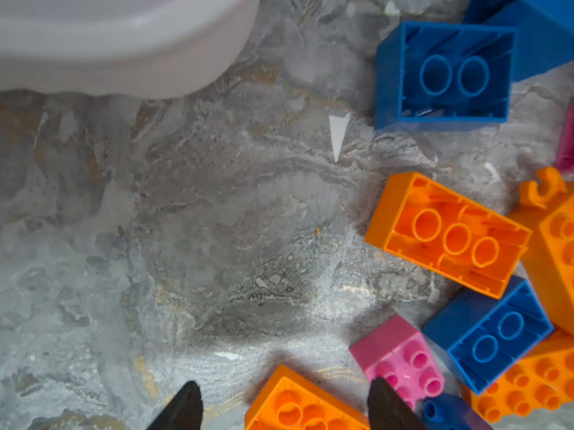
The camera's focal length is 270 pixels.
To reach the pink brick at pixel (394, 355), the blue brick at pixel (484, 331) would have to move horizontally in the image, toward the left.
The blue brick at pixel (484, 331) is the target; the vertical direction the orange lego at pixel (431, 225) needs to travel in the image is down.
The pink brick at pixel (394, 355) is the target; the vertical direction the orange lego at pixel (431, 225) needs to travel in the image is down.
